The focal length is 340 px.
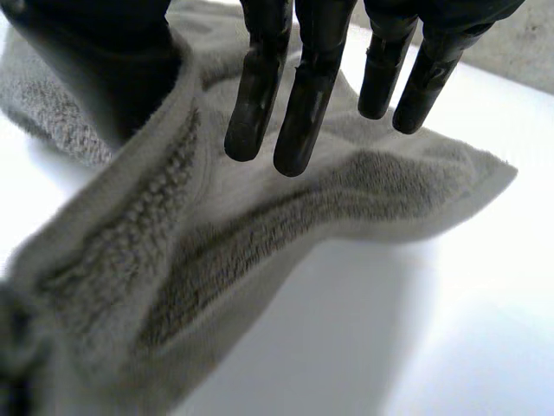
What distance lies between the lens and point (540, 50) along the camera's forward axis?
52.8 centimetres

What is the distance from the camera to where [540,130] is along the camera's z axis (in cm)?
43.7

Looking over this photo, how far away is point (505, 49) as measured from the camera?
0.55 metres

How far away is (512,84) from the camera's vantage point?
547mm

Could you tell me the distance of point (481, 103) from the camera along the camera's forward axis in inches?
18.77

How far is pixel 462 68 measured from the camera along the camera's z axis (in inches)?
22.44

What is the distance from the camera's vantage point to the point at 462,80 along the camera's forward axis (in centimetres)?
52.8

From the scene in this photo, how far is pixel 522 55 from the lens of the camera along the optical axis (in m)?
0.54
